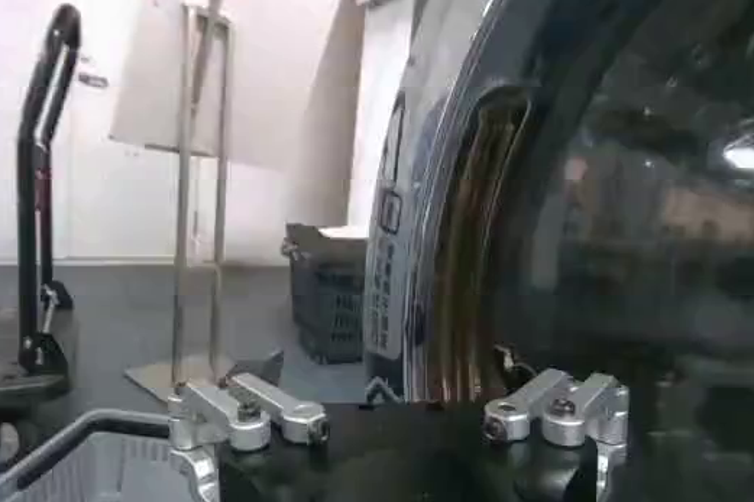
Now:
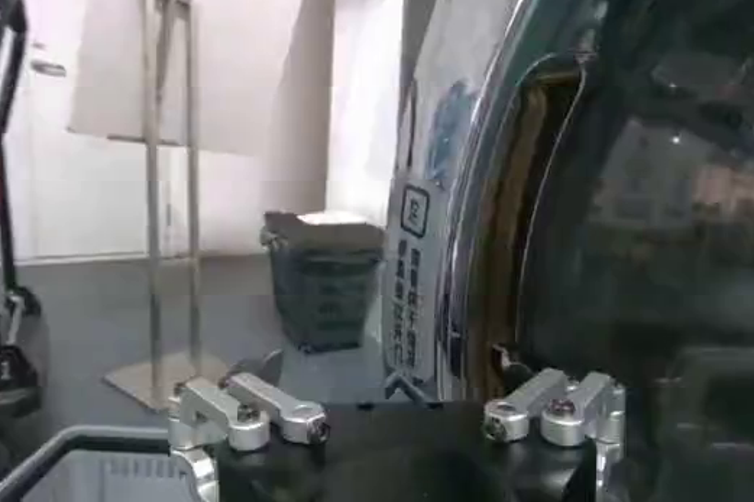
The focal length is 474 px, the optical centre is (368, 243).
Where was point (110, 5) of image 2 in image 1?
[156, 25]
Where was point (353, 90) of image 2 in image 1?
[380, 110]
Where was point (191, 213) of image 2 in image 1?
[217, 221]
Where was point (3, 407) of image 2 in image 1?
[35, 389]
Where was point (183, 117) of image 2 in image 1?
[215, 130]
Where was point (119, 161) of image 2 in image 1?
[154, 169]
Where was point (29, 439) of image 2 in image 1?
[56, 422]
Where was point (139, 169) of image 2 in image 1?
[172, 178]
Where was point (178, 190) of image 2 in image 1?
[208, 199]
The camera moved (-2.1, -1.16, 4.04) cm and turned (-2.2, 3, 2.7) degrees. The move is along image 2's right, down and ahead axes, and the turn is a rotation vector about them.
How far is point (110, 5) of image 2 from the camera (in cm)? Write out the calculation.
Match in image 1: (156, 25)
Lens distortion: small
With the camera's turn undone = (156, 25) rotated by (2.2, -3, -2.7) degrees = (110, 8)
Disparity in y = 8 - 5 = 3 px, too small to triangulate
Depth by eye ≈ 109.5 cm
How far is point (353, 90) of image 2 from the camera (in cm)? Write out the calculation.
Match in image 1: (380, 110)
Lens distortion: small
With the camera's turn undone = (380, 110) rotated by (2.2, -3, -2.7) degrees = (348, 90)
Disparity in x = 348 - 353 = -5 px, too small to triangulate
Depth by eye ≈ 188.1 cm
